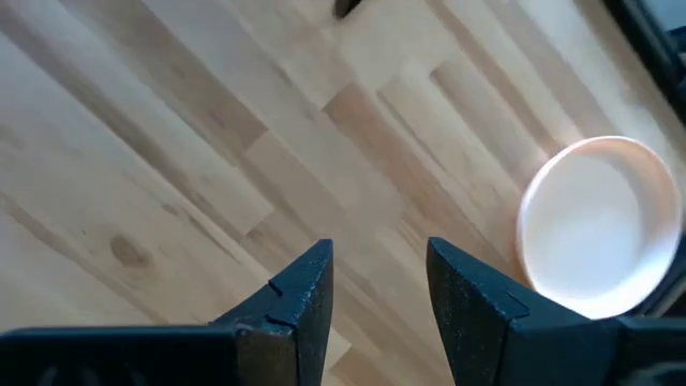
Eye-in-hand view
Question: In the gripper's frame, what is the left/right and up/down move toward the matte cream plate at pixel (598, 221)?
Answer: Right by 25.2 cm; down by 10.0 cm

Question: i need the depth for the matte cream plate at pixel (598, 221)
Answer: 36.6 cm

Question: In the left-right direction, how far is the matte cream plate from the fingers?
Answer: Right by 25.2 cm

